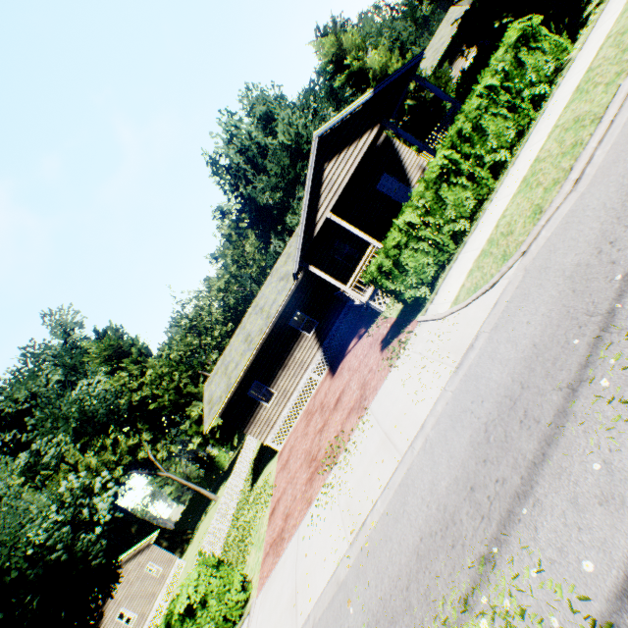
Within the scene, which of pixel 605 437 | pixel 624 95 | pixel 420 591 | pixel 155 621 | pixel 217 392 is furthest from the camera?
pixel 155 621

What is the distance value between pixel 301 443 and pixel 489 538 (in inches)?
487

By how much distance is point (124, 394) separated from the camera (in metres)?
41.3

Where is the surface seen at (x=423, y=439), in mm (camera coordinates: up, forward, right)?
(-2422, 6078, 2118)

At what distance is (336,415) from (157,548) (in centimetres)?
3576

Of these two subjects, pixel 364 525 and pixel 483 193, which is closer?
pixel 364 525

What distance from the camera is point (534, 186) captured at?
7355 millimetres

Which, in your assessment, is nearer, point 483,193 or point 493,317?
point 493,317

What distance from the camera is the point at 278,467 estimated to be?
17.2 meters

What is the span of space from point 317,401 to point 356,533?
1074cm

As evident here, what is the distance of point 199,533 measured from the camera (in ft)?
128

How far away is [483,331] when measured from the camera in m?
6.20

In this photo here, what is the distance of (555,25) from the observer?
13.8 metres

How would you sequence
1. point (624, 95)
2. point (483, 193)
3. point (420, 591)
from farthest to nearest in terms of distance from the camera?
point (483, 193), point (624, 95), point (420, 591)

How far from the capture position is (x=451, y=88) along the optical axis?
2044 centimetres

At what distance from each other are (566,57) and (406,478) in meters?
14.1

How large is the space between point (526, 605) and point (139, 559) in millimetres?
41886

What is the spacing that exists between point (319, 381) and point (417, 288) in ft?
36.0

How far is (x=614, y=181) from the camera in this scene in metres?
5.14

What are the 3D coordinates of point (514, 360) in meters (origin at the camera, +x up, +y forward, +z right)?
(-0.74, 4.98, 3.18)

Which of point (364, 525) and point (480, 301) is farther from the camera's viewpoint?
point (480, 301)

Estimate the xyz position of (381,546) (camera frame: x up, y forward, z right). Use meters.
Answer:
(-4.08, 5.52, 1.18)

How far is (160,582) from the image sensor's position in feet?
103
